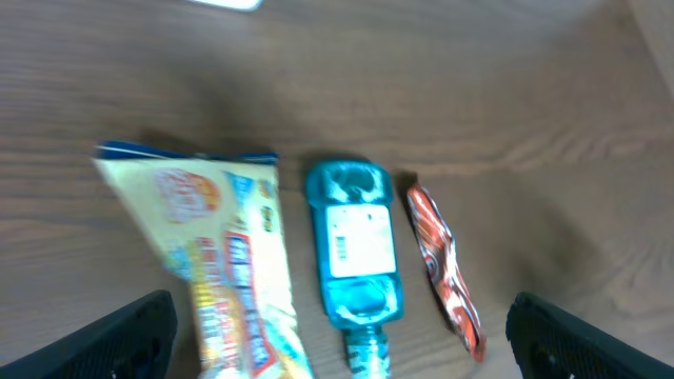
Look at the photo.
The green packet: left or right of the hand?
1. right
2. left
2

